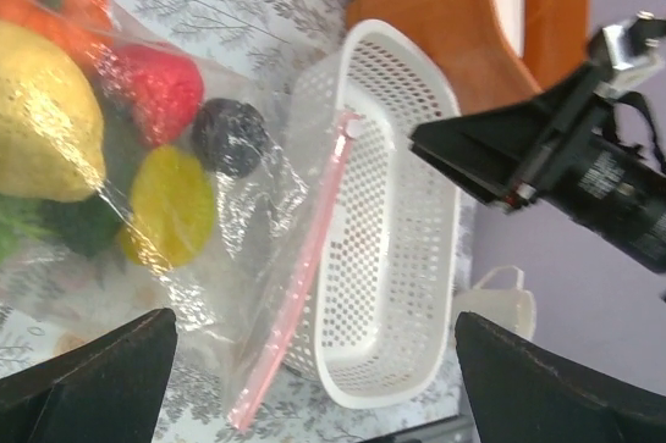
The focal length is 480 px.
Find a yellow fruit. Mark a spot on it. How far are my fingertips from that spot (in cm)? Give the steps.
Where the fingertips would meet: pixel (314, 323), depth ~ 14.9 cm
Yellow fruit: pixel (20, 120), depth ~ 20.0 cm
Forward = object depth - fingertip depth = 20.0 - 14.9 = 5.1 cm
Right of the fingertips ~ -12.5 cm
Down from the fingertips ~ -8.0 cm
Straight-line distance = sqrt(forward**2 + right**2 + down**2) = sqrt(5.1**2 + (-12.5)**2 + (-8.0)**2) = 15.7 cm
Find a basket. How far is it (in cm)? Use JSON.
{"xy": [370, 334], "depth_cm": 58.1}
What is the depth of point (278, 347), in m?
0.289
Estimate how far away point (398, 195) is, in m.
0.599
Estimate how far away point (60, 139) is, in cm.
21.5
